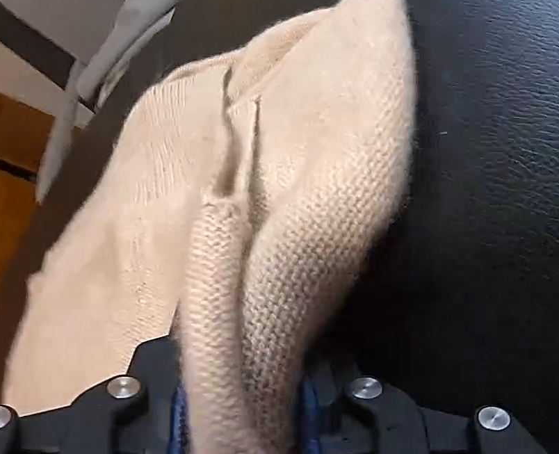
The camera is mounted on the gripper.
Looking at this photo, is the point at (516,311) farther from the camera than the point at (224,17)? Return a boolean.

false

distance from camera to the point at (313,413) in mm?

78

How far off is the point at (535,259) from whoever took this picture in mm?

84

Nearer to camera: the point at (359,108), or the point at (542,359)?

point at (542,359)

